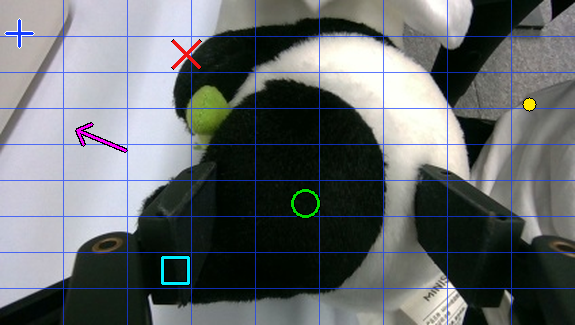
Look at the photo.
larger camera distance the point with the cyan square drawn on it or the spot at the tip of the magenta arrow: The spot at the tip of the magenta arrow
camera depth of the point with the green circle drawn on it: 0.087 m
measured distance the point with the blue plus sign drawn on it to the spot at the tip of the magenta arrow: 0.084 m
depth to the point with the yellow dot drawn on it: 0.332 m
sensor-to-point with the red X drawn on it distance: 0.266 m
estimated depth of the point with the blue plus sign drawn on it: 0.229 m
